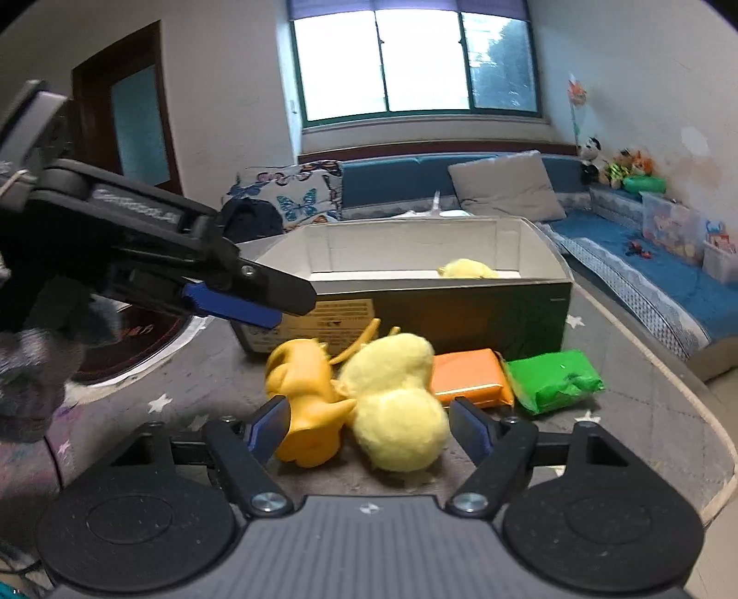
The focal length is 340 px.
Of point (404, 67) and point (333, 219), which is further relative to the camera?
point (404, 67)

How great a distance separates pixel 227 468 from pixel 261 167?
1.99 metres

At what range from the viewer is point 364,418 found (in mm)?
176

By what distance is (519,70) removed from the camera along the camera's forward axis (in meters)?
2.18

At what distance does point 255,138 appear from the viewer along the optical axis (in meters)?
1.84

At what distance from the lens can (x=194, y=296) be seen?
0.18 m

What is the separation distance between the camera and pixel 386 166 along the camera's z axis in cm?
182.9

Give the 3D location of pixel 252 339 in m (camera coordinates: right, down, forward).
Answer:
(-0.102, 0.018, 0.292)

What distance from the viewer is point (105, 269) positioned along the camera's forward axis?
0.12 m

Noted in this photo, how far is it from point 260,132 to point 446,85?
1.56 metres

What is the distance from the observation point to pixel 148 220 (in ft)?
0.34

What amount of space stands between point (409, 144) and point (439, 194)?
0.51m

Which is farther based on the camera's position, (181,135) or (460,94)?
(460,94)

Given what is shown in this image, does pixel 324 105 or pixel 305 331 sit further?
pixel 324 105

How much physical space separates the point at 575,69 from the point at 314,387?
9.311 ft

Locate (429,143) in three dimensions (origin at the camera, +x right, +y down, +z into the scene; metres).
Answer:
(0.418, -1.192, 2.094)

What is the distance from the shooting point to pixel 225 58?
155.0cm

